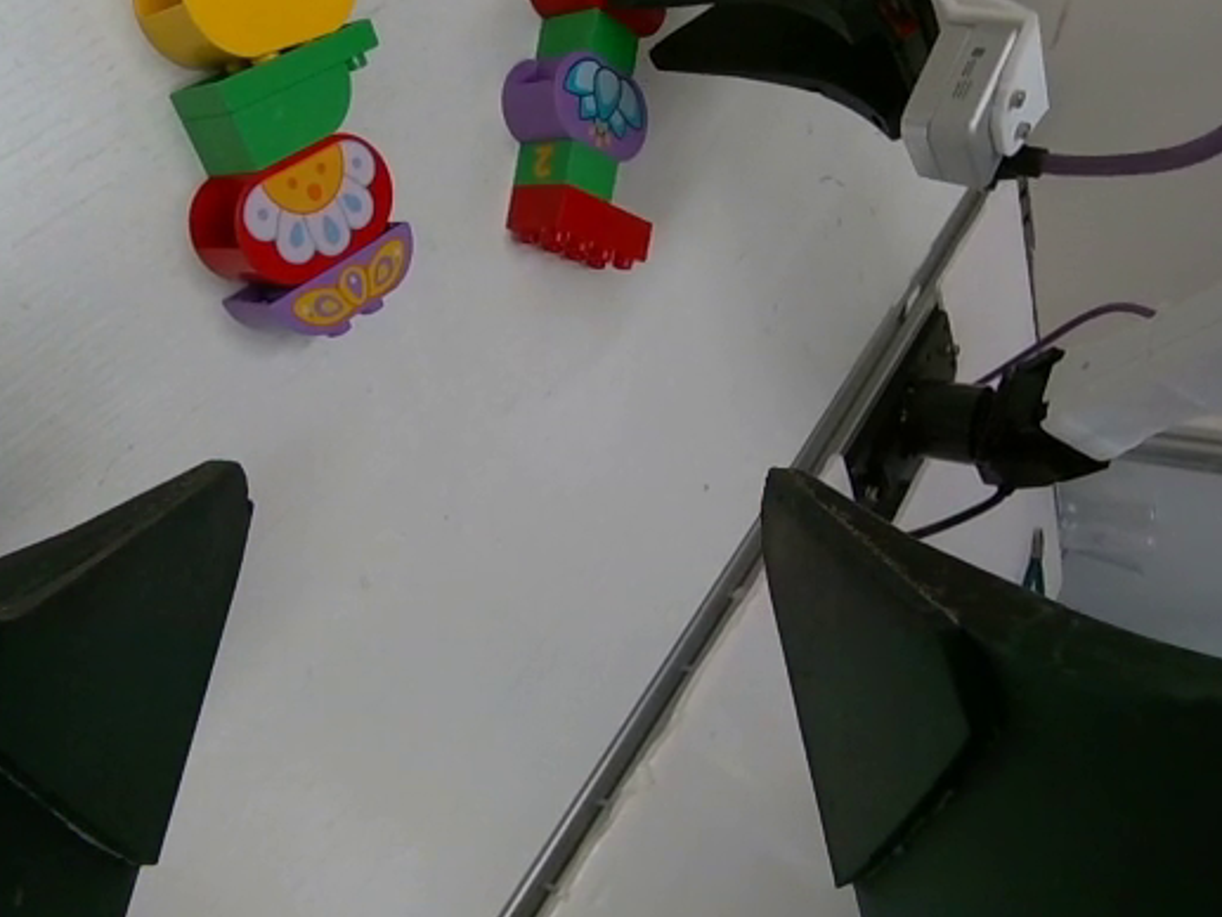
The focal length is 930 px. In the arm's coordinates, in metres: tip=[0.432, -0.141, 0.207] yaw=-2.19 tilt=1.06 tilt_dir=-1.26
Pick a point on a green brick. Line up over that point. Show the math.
Green brick: pixel (554, 161)
Spot straight below the gripper: (57, 392)
Gap right in the image ≈ 0.198 m
Gap up in the image ≈ 0.084 m
Image right, in the arm's axes = (cos(yaw), sin(yaw)) = (cos(-2.19), sin(-2.19)) = (-0.580, -0.814)
Image up, in the arm's axes = (-sin(yaw), cos(yaw)) = (0.814, -0.580)
Move = gap right × image right + gap up × image up = 0.198 × (-0.580, -0.814) + 0.084 × (0.814, -0.580) = (-0.046, -0.210) m
New position = tip + move = (0.432, -0.141) + (-0.046, -0.210) = (0.386, -0.351) m
Distance to move = √((-0.046)² + (-0.210)²) = 0.215 m
Lined up before the move (within 0.02 m)? 0.215 ≥ 0.02, so no
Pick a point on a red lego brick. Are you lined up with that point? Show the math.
Red lego brick: pixel (554, 218)
Spot straight below the gripper: (57, 392)
Gap right in the image ≈ 0.193 m
Gap up in the image ≈ 0.060 m
Image right, in the arm's axes = (cos(yaw), sin(yaw)) = (cos(-2.19), sin(-2.19)) = (-0.580, -0.814)
Image up, in the arm's axes = (-sin(yaw), cos(yaw)) = (0.814, -0.580)
Move = gap right × image right + gap up × image up = 0.193 × (-0.580, -0.814) + 0.060 × (0.814, -0.580) = (-0.063, -0.192) m
New position = tip + move = (0.432, -0.141) + (-0.063, -0.192) = (0.369, -0.333) m
Distance to move = √((-0.063)² + (-0.192)²) = 0.202 m
Lined up (within 0.02 m)? 0.202 ≥ 0.02, so no
